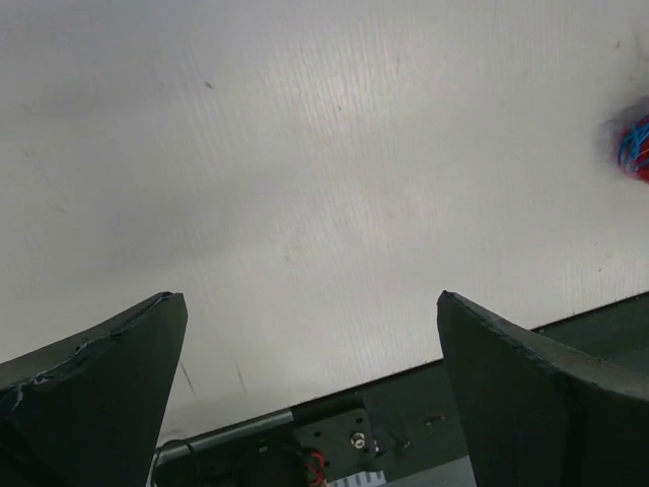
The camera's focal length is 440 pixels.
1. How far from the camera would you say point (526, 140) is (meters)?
approx. 0.344m
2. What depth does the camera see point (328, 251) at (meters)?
approx. 0.345m
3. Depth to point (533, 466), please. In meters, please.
approx. 0.085m
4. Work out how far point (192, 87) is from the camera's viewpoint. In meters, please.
approx. 0.285m
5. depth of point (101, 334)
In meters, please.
approx. 0.099m
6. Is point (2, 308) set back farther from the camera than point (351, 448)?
no
